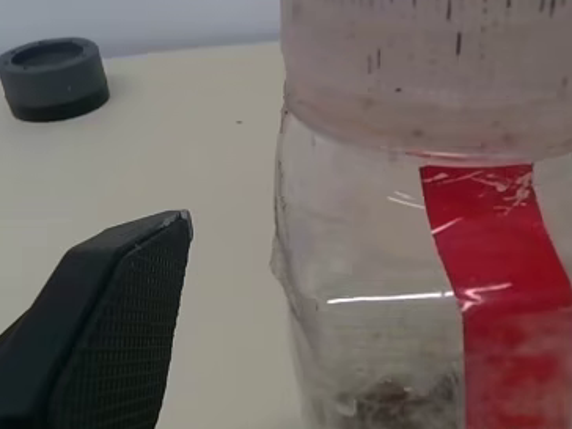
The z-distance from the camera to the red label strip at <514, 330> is 7.0 cm.
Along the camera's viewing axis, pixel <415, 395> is 7.7 cm out.
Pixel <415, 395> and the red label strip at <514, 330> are 1.5 cm apart.
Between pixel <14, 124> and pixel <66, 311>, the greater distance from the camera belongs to pixel <14, 124>.
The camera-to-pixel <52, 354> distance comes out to 6.4 cm.
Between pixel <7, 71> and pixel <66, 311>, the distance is 37.4 cm.
